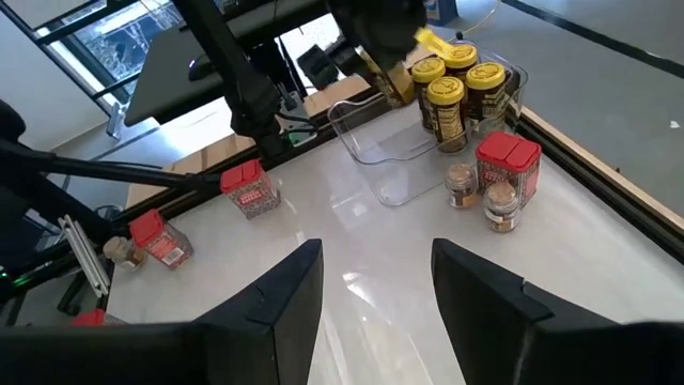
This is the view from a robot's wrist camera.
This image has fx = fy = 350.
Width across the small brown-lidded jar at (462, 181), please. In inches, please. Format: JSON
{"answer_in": 1.5}

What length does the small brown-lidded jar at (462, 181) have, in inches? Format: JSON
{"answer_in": 2.4}

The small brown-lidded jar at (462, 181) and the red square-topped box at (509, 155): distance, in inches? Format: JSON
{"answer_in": 2.5}

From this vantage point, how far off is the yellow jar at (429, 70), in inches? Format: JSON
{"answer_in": 20.1}

